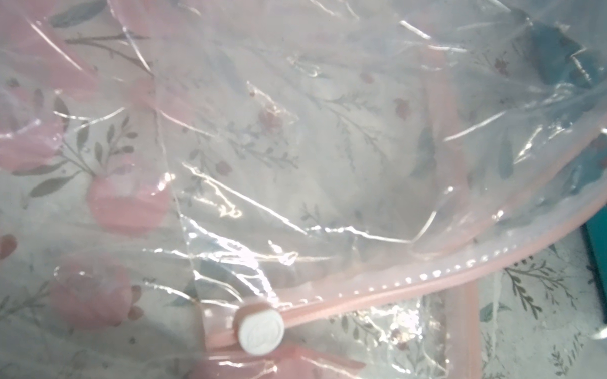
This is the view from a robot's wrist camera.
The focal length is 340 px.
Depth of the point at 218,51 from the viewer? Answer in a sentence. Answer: The depth is 138mm.
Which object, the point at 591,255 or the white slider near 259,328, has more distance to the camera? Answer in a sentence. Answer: It would be the point at 591,255.
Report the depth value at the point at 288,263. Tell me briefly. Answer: Close to 130mm.
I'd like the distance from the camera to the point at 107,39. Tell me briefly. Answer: Estimated at 115mm.
